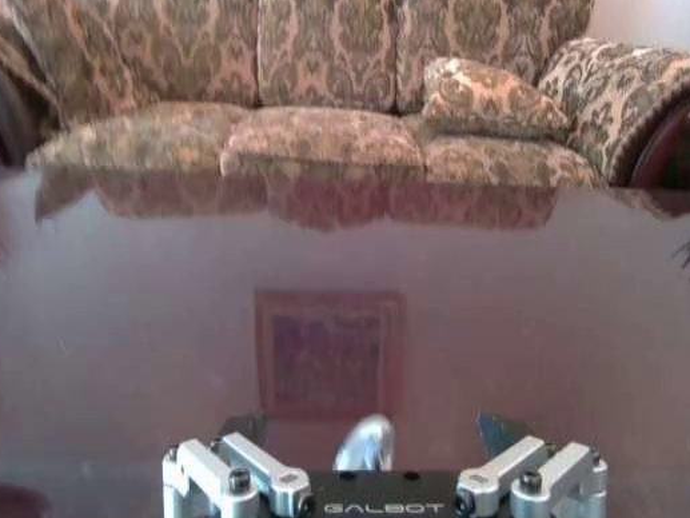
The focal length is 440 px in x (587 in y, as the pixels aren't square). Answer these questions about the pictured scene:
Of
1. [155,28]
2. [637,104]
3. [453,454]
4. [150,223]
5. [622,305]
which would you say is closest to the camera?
[453,454]

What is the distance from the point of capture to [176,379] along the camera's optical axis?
387 mm

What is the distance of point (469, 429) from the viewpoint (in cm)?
35.7

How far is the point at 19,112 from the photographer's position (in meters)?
1.21

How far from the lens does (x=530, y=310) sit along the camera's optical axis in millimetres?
512

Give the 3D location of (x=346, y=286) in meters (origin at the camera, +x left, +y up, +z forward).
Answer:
(-0.002, -0.026, 0.538)

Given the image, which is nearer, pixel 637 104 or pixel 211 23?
pixel 637 104

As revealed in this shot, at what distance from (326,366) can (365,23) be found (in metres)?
1.47

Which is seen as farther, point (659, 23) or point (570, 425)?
point (659, 23)

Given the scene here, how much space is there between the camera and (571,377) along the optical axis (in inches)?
16.45

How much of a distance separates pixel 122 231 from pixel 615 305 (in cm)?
67.2

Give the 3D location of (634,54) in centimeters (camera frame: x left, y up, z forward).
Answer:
(-87.5, 46.3, 131.3)

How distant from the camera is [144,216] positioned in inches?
26.66

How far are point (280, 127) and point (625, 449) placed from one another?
1.11m

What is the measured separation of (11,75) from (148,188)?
0.76 metres

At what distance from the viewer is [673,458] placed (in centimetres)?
34.0

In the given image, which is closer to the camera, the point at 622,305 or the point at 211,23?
the point at 622,305

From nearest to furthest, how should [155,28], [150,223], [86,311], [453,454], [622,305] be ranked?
[453,454], [86,311], [622,305], [150,223], [155,28]

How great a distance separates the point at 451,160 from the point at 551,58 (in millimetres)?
768

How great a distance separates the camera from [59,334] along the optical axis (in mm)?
430

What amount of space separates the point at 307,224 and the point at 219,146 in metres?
0.68

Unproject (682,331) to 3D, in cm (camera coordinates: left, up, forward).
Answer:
(-38.7, -6.3, 48.9)

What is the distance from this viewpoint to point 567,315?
50.9cm
